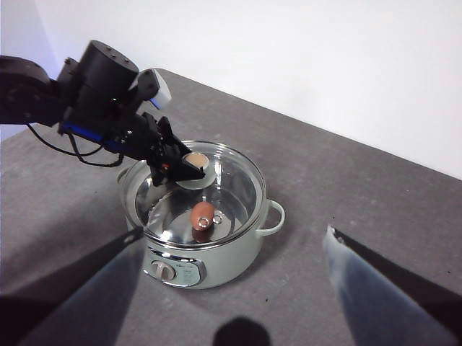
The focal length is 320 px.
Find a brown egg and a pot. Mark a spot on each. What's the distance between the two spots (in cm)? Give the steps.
Brown egg: pixel (203, 214), depth ≈ 56.6 cm
Pot: pixel (216, 267), depth ≈ 50.4 cm
Gap in the image plane ≈ 7.8 cm
Depth gap = 56.6 − 50.4 = 6.2 cm
Straight-line distance = √(gap in the image plane² + depth gap²) = √(7.8² + 6.2²) = 10.0 cm
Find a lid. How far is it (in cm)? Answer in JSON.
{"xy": [238, 187], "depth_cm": 61.6}
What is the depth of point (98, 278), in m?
0.089
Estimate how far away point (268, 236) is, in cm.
65.0
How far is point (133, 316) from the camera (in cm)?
52.8
